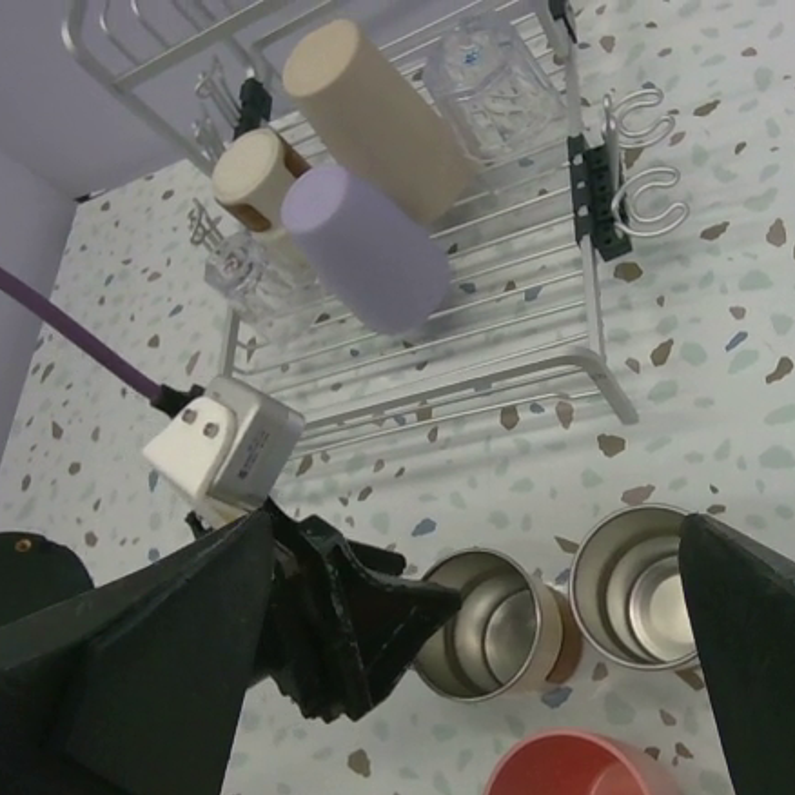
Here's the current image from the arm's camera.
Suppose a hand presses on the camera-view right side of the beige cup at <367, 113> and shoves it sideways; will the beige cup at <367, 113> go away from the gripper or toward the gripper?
away from the gripper

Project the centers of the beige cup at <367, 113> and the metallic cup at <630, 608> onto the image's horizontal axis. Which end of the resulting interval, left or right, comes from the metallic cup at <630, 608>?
right

